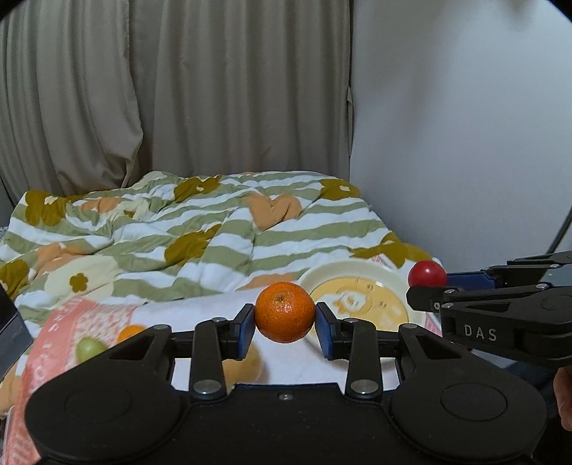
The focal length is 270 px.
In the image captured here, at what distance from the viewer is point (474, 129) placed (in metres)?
0.609

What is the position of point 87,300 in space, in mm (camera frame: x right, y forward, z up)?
(-395, 417, -102)

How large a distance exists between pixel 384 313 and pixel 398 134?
2.889 ft

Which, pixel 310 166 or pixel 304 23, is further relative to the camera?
pixel 310 166

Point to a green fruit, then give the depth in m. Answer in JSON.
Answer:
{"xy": [88, 350], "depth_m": 0.264}

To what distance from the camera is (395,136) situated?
3.259ft

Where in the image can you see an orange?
(131, 332)

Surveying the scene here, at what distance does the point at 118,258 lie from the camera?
2.353ft

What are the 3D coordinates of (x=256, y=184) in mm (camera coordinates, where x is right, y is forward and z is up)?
(-138, 1208, 304)

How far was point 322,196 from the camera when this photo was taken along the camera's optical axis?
3.639 ft

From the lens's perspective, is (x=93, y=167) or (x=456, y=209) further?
(x=93, y=167)

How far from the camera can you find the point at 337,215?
977 mm

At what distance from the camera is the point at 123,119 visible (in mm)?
986

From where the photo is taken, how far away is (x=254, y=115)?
1273mm

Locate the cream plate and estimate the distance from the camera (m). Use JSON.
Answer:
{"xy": [390, 277], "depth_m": 0.428}

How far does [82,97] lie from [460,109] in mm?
1594

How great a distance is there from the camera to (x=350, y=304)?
15.95 inches

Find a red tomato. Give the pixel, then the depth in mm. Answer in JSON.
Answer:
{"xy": [427, 273], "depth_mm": 176}

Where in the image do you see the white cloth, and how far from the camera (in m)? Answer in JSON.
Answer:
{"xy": [200, 309], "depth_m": 0.395}

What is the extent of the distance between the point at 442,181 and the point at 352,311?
69.4cm

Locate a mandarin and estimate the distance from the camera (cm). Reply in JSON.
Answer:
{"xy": [284, 312], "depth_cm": 13.5}

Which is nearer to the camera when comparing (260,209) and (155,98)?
(260,209)

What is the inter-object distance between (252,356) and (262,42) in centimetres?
136.9
